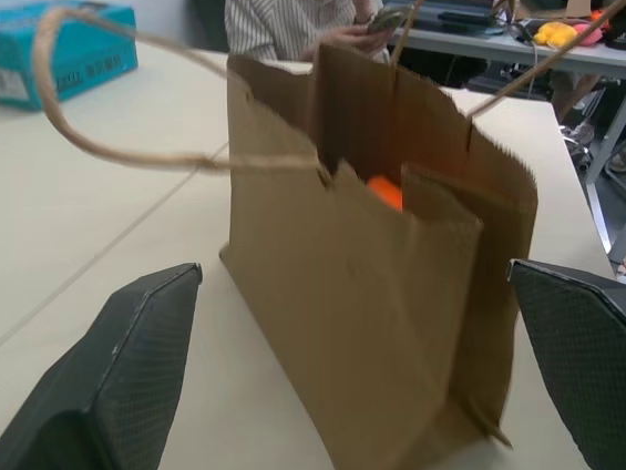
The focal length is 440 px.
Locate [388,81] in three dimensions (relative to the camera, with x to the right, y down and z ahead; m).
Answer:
(0.037, -0.075, 0.214)

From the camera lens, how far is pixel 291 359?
0.252 meters

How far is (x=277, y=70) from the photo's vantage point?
248 millimetres

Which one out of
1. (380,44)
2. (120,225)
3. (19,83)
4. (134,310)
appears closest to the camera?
(134,310)

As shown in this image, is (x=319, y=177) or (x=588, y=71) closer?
(x=319, y=177)

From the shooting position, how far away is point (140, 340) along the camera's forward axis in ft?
0.219

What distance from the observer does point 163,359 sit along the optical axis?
74 millimetres

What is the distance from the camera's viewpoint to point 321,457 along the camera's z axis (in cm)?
23.1

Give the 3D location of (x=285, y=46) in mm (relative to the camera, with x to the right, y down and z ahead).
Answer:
(-62, -427, 986)

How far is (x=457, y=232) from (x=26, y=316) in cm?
30.1

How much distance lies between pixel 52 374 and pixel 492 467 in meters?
0.240

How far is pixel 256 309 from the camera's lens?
0.289 m

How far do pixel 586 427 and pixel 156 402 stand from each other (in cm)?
7.3

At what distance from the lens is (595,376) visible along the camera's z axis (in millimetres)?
72

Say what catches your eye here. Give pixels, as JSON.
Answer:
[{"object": "orange teardrop plush toy", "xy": [386, 191]}]

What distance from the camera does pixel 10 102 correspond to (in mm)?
579

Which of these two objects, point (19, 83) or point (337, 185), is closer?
point (337, 185)
